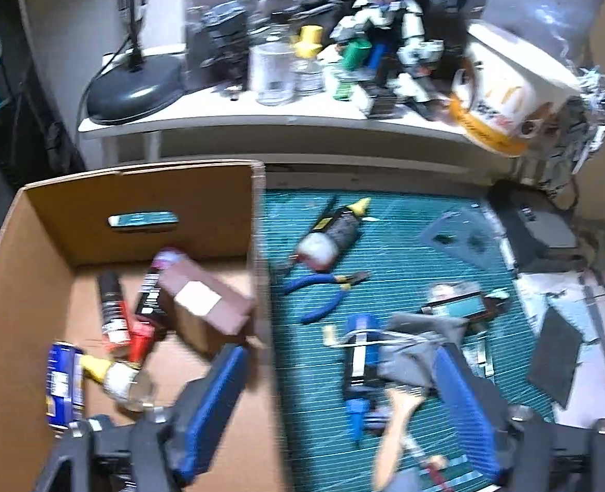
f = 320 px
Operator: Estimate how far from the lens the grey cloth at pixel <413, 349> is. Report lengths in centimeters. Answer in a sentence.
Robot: The grey cloth at pixel <413, 349> sits 29.3 cm from the camera.
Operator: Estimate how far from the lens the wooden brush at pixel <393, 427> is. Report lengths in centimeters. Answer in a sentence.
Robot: The wooden brush at pixel <393, 427> sits 27.6 cm from the camera.
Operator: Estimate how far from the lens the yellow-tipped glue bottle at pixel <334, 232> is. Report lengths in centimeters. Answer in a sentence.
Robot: The yellow-tipped glue bottle at pixel <334, 232> sits 38.2 cm from the camera.
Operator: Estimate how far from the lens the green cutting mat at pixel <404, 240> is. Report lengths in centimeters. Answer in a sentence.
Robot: The green cutting mat at pixel <404, 240> sits 43.7 cm from the camera.
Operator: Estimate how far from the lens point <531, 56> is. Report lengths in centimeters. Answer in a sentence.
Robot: Point <531, 56> sits 31.5 cm from the camera.
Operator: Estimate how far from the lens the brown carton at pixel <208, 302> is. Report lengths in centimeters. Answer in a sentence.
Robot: The brown carton at pixel <208, 302> sits 25.8 cm from the camera.
